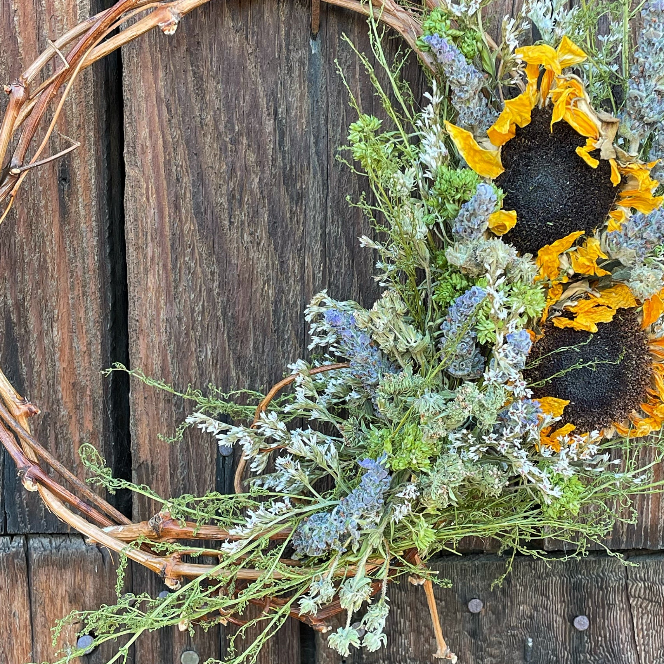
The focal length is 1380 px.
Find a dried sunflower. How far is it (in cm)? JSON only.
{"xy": [558, 158], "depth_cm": 58.4}
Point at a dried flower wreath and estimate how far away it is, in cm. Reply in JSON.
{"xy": [468, 283], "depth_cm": 59.1}
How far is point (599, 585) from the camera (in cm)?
66.7
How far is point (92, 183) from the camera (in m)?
0.66
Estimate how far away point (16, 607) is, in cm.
66.1
